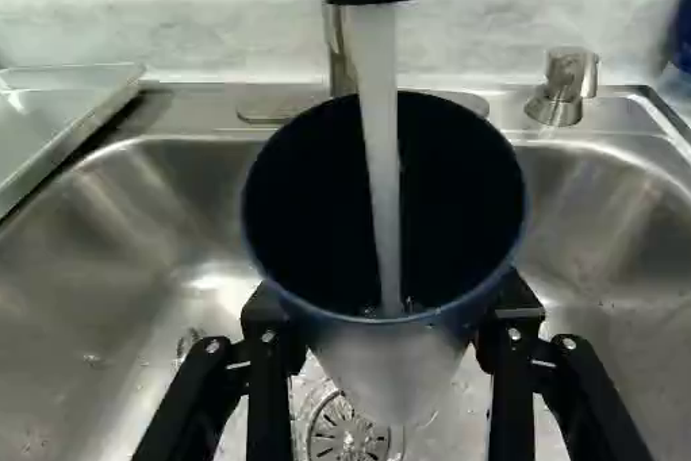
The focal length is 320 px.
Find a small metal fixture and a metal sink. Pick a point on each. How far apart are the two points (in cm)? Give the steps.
Small metal fixture: at (565, 88), depth ≈ 28.8 cm
Metal sink: at (93, 250), depth ≈ 30.7 cm
Gap in the image plane ≈ 46.8 cm
Depth gap = 30.7 - 28.8 = 1.9 cm
Total distance = √(gap in the image plane² + depth gap²) = √(46.8² + 1.9²) = 46.8 cm
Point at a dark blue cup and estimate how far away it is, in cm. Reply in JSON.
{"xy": [302, 198], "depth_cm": 12.9}
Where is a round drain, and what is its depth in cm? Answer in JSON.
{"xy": [346, 446], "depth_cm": 32.1}
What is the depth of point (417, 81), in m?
0.375
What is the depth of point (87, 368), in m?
0.303
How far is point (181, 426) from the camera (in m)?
0.092
